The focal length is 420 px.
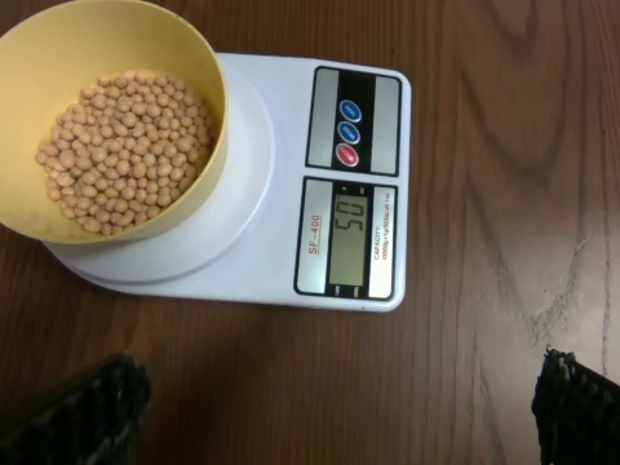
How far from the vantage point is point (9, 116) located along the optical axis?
21.8 centimetres

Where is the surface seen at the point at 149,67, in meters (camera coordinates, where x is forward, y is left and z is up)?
(0.238, 0.088, 0.091)

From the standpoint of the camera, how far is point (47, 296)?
10.42 inches

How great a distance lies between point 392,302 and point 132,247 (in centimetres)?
14.0

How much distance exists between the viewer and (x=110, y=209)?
0.220m

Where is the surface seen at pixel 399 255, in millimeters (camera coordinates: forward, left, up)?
(237, -52, -13)

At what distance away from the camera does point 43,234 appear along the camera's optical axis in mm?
192

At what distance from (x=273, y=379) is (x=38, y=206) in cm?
15.0

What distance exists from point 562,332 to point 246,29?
0.287m

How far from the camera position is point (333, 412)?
23.5cm

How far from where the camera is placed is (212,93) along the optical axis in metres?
0.219

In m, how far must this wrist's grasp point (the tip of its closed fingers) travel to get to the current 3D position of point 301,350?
0.154

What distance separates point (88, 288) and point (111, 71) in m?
0.127

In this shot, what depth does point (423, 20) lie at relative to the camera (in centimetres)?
29.0

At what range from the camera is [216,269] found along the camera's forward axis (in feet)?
0.770

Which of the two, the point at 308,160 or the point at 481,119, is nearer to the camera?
the point at 308,160

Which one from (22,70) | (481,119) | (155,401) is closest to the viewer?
(22,70)

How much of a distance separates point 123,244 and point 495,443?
0.227 meters

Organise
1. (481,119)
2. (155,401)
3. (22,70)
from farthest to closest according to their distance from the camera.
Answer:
(481,119) > (155,401) > (22,70)

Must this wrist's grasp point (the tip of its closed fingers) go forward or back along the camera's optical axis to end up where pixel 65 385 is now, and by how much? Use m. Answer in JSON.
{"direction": "back", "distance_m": 0.017}

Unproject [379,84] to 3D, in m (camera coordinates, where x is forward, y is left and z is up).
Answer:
(0.261, -0.044, 0.093)

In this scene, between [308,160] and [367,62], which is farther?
[367,62]

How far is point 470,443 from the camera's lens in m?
0.225

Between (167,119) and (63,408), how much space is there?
18.2 cm

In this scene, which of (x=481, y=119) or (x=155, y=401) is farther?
(x=481, y=119)

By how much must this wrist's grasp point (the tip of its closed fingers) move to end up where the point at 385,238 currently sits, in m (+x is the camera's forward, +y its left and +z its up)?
(0.144, -0.037, 0.030)

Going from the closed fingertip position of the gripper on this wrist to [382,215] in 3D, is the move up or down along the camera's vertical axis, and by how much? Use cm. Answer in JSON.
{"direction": "up", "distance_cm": 4.4}
